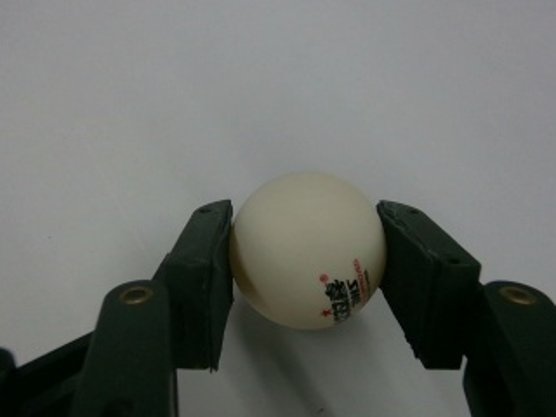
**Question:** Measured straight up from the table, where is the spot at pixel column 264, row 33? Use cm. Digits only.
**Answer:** 0.0

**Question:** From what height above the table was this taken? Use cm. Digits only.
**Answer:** 11.8

